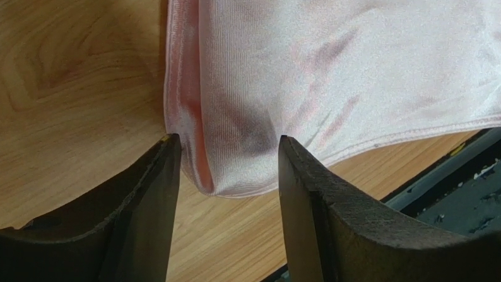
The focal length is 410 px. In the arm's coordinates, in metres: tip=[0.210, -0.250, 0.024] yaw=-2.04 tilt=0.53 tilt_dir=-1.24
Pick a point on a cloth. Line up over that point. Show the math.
Cloth: at (372, 31)
Spot straight below the gripper: (220, 133)
Error right in the picture ≈ 0.071 m
Error up in the picture ≈ 0.029 m
Picture right, in the arm's axes = (cos(yaw), sin(yaw)) = (cos(-2.04), sin(-2.04)) = (-0.452, -0.892)
Picture up, in the arm's axes = (-sin(yaw), cos(yaw)) = (0.892, -0.452)
Move = error right × picture right + error up × picture up = 0.071 × (-0.452, -0.892) + 0.029 × (0.892, -0.452) = (-0.006, -0.076) m
New position = tip + move = (0.210, -0.250) + (-0.006, -0.076) = (0.204, -0.326) m
Distance to move = √((-0.006)² + (-0.076)²) = 0.076 m
Lined up already (within 0.02 m)? 0.076 ≥ 0.02, so no
